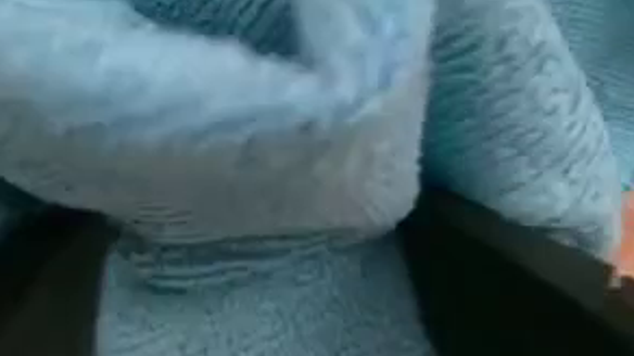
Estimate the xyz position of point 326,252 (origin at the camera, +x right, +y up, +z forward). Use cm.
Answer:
(0.1, -1.1, 10.6)

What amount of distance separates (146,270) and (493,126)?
52 mm

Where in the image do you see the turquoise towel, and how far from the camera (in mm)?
[209, 51], 78 mm

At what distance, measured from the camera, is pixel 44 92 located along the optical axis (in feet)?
0.24

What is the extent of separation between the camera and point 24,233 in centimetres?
8.5

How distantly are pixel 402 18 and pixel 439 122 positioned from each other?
22 millimetres

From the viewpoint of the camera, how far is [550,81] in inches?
3.84

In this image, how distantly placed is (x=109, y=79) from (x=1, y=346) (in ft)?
0.10

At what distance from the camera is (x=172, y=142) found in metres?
0.08

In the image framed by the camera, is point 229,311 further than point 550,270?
Yes

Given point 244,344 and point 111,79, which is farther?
point 244,344

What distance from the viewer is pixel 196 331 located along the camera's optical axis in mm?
108

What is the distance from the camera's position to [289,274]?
107 mm

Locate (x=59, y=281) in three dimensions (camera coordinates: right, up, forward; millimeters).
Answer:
(-30, -12, 79)

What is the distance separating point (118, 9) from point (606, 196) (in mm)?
71

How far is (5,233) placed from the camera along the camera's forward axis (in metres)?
0.09

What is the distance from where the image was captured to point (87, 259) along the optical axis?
90mm
